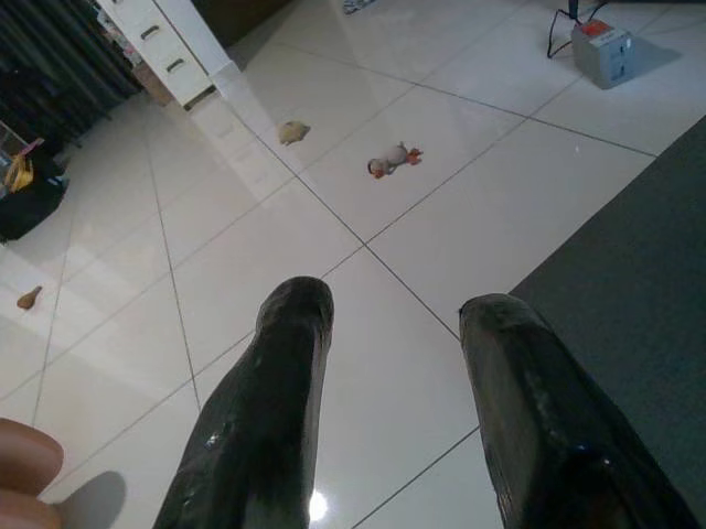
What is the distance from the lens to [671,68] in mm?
1027

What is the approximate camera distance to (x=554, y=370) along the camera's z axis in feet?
0.22

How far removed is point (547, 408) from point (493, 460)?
0.079ft

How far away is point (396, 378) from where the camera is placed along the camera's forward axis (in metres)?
0.85

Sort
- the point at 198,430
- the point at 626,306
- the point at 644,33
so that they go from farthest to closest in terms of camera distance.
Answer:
the point at 644,33 > the point at 626,306 > the point at 198,430

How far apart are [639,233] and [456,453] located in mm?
476

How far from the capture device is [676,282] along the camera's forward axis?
353 mm

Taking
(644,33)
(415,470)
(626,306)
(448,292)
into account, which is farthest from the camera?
(644,33)

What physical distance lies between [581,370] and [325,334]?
0.162 ft

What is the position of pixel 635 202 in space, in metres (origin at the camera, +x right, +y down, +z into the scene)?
(0.268, -0.060, 0.422)

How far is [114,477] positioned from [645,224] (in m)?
1.15

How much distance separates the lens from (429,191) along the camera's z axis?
1150mm

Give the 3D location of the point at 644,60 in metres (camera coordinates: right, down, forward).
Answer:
(0.715, -0.507, 1.089)

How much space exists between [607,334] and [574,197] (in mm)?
645

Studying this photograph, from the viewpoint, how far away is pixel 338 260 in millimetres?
1140

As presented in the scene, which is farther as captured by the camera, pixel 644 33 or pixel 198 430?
pixel 644 33

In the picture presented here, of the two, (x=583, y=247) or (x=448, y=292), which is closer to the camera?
(x=583, y=247)

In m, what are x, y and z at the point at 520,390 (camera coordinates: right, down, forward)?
(0.025, 0.019, 0.068)

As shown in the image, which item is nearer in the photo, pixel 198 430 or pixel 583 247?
pixel 198 430

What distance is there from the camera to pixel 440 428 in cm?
75.8

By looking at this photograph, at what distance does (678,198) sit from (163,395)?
3.703 feet

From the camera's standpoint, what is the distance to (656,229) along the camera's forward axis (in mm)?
391

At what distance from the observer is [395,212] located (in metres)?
1.16
